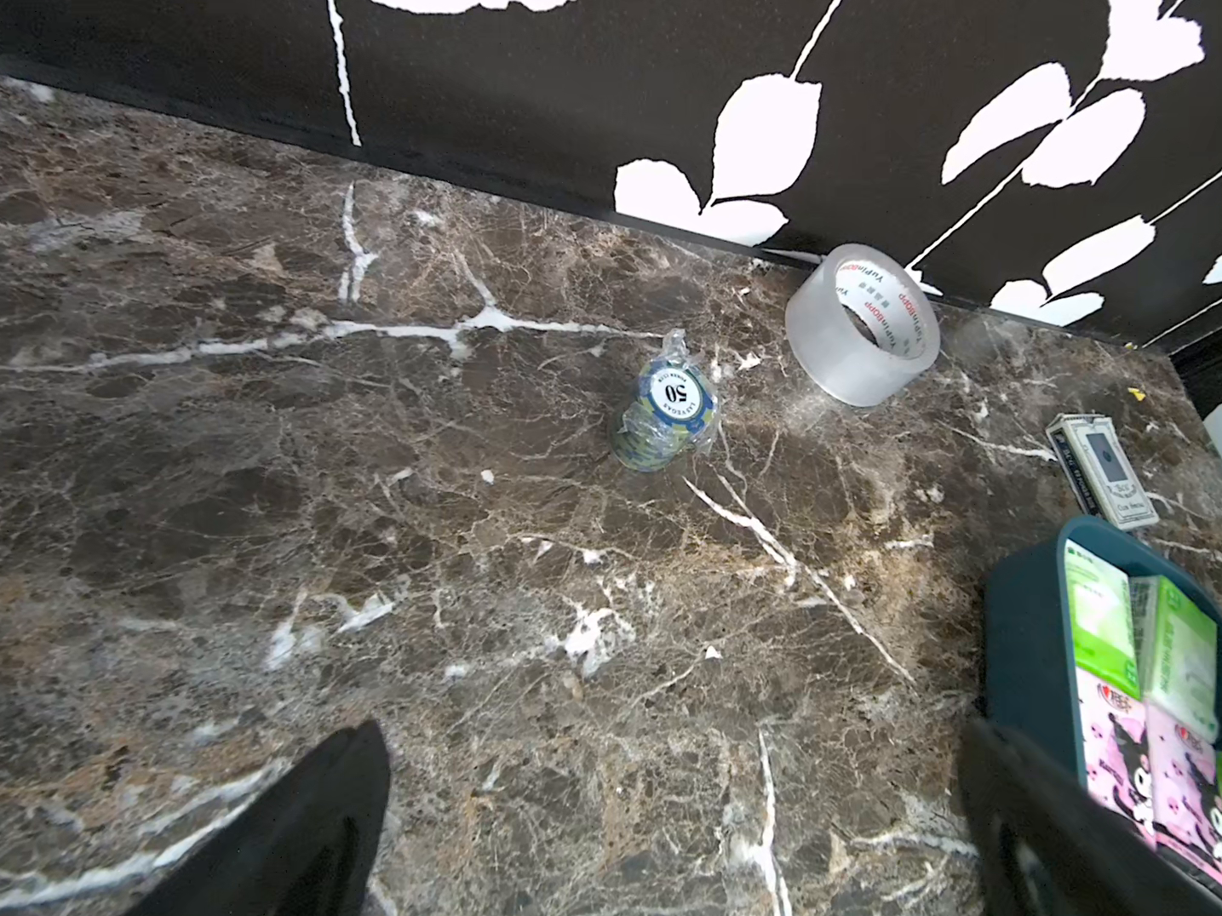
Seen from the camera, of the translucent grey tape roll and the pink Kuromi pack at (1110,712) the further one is the translucent grey tape roll.
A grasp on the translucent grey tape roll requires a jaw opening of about 9.2 cm.
